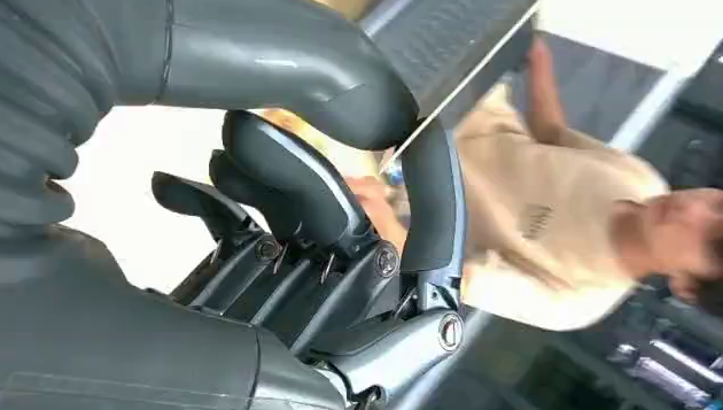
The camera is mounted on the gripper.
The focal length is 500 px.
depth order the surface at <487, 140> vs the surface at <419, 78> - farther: the surface at <487, 140>
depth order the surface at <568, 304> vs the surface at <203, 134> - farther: the surface at <568, 304>
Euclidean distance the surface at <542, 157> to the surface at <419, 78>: 379 mm
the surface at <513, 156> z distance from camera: 965 mm
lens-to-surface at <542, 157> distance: 941 mm
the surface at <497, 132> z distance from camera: 1006 mm
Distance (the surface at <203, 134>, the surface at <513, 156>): 648 mm
